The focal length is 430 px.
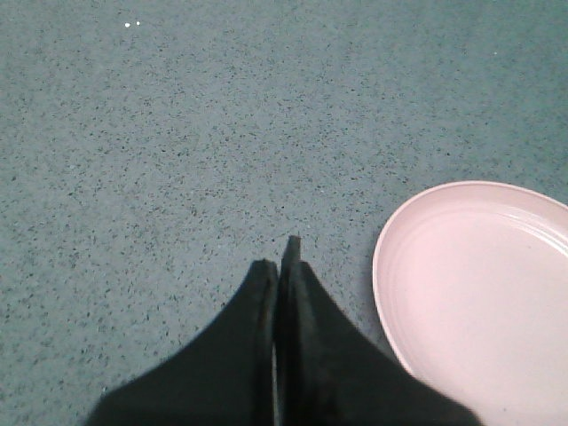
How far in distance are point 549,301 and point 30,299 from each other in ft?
1.166

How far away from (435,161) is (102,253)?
0.289 meters

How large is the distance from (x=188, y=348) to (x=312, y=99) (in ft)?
1.266

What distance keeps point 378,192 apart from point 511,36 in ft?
1.067

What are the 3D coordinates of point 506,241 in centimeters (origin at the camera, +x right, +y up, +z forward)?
(17.1, -3.8, 33.9)

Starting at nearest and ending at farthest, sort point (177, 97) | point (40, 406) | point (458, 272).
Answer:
point (40, 406)
point (458, 272)
point (177, 97)

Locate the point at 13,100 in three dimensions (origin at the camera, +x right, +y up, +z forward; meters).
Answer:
(-0.251, 0.086, 0.407)

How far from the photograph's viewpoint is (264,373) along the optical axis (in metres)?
0.079

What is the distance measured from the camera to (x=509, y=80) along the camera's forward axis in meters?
0.483

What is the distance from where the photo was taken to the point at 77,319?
0.927ft

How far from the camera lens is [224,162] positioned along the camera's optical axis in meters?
0.377

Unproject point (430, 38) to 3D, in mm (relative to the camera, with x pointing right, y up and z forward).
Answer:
(175, 185, 524)

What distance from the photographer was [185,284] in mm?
303

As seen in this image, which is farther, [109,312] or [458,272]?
[458,272]

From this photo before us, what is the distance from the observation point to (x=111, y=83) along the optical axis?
0.431 metres

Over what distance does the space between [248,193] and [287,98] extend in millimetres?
129

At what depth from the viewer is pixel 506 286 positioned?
1.037 ft

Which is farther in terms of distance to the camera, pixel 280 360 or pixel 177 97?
pixel 177 97

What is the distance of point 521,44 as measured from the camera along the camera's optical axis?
531 millimetres

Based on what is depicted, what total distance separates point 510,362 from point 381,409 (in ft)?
0.896

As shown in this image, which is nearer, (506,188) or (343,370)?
(343,370)

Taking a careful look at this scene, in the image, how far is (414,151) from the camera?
402 millimetres

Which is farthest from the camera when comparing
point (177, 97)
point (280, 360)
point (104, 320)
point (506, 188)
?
point (177, 97)
